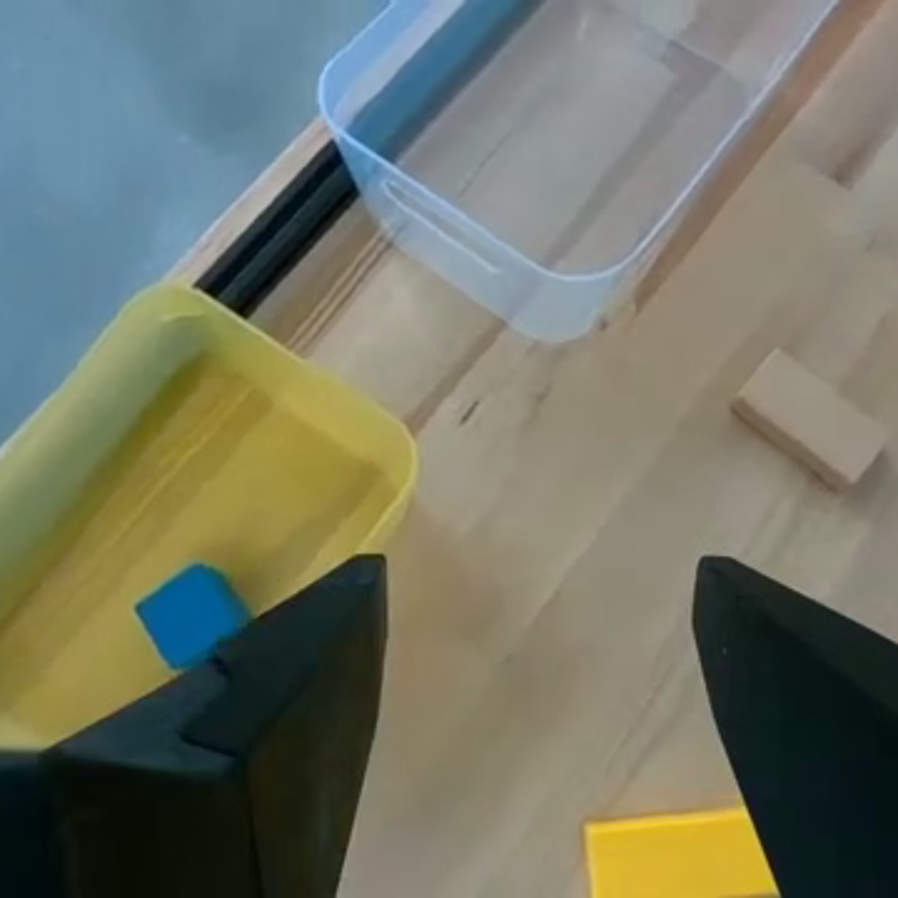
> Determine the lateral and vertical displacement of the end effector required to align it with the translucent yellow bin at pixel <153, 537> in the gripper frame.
You'd move 14.9cm left and 9.3cm down.
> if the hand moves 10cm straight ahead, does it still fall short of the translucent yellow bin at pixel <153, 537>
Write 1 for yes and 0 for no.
1
